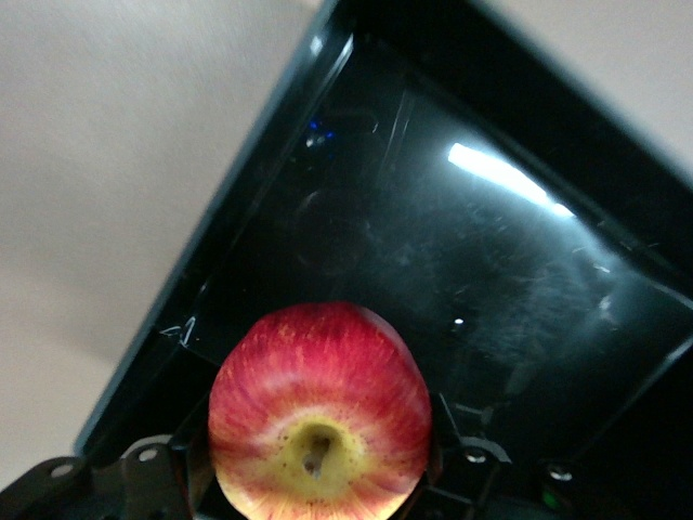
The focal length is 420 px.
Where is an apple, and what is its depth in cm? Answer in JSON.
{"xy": [319, 417], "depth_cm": 11.4}
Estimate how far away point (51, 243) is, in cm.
25.4
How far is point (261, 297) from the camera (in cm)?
26.8
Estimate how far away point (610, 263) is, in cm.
26.6
